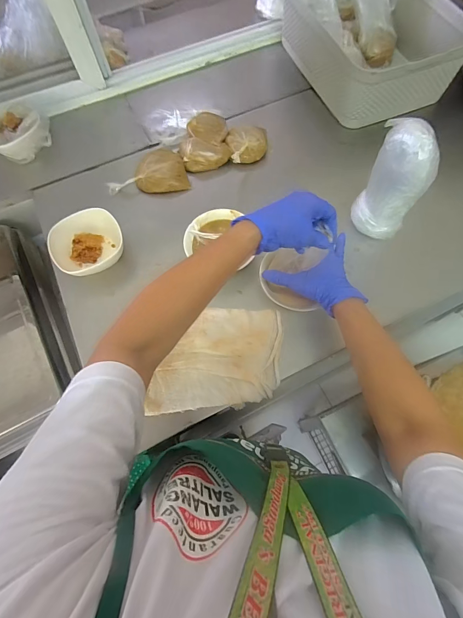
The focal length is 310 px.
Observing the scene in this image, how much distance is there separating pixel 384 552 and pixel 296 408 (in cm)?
124.5

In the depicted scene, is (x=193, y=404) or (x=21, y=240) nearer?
(x=193, y=404)

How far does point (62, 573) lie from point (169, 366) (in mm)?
383

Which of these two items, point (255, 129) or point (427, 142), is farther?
point (255, 129)

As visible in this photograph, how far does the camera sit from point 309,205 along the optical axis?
39.8 centimetres

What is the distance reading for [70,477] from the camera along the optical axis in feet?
0.663

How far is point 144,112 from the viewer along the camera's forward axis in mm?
791

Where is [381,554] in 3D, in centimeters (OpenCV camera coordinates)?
(10.2, 16.7, 21.4)

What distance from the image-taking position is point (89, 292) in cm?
60.8

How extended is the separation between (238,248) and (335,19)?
2.418 feet

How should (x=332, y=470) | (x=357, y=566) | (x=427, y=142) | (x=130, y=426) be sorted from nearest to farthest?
1. (x=357, y=566)
2. (x=130, y=426)
3. (x=427, y=142)
4. (x=332, y=470)

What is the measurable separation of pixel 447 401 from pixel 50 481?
0.788m

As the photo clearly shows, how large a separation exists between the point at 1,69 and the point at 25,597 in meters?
1.026

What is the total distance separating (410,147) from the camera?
46.3cm

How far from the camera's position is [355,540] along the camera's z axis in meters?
0.227

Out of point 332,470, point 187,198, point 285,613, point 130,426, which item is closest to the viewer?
point 285,613

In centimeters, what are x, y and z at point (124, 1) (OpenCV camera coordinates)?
(-65.6, -187.4, 191.4)

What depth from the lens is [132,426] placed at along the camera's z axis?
0.857ft

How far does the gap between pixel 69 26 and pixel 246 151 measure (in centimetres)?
45.6

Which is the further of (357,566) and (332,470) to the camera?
(332,470)

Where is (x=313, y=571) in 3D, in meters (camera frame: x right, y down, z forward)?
(0.053, 0.167, 0.201)

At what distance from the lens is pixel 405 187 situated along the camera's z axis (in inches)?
19.57

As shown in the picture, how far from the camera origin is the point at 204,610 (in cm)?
16.4
